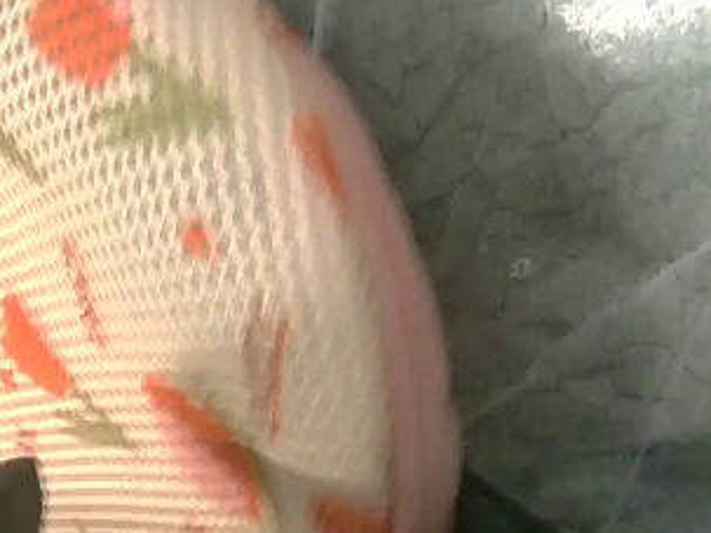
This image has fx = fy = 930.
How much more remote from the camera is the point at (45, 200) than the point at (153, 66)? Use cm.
2.2

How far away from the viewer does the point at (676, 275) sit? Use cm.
12.6

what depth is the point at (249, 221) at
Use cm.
12.4

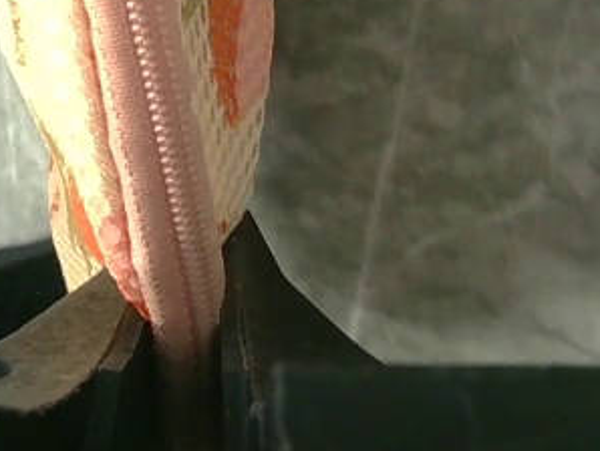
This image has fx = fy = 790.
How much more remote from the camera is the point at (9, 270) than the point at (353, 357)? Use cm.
18.1

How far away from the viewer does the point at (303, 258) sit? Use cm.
22.8

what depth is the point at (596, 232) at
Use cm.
14.7

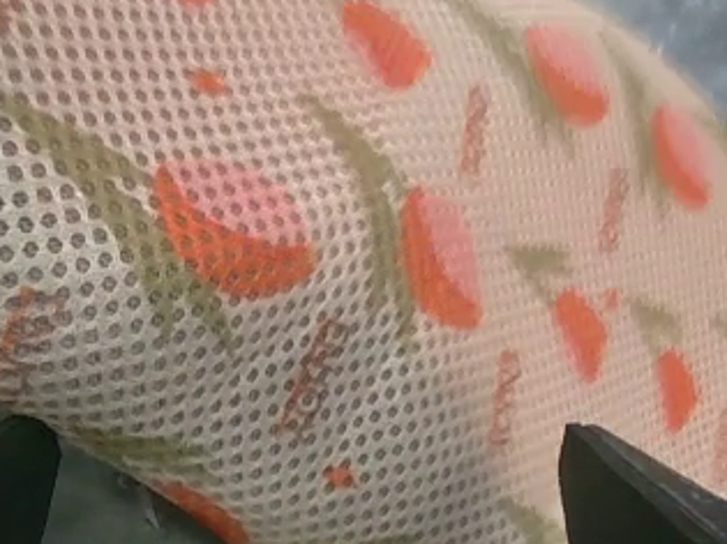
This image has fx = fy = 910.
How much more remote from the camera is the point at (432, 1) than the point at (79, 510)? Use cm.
3.1

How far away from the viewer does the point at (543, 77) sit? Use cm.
21.0

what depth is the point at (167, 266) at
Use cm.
13.7

